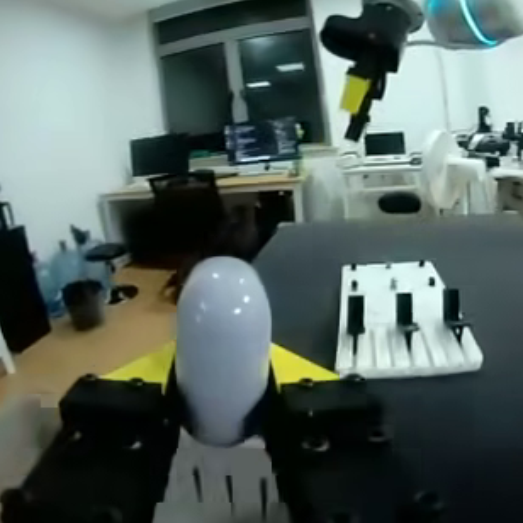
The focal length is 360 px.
> What's the minimum gripper opening that fits around the case at pixel x=221, y=343?
0.025 meters
> What is the distance between the board at pixel x=406, y=328 and the case at pixel x=221, y=343, measured point to point?
0.335 meters
